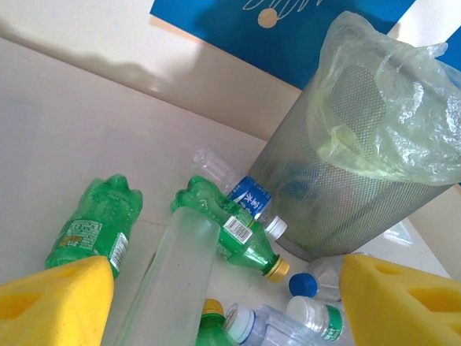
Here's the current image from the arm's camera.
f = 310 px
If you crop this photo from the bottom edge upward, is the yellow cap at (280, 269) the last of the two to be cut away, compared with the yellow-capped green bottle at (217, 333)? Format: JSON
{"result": "yes"}
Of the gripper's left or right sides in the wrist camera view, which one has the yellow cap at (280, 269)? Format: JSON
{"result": "right"}
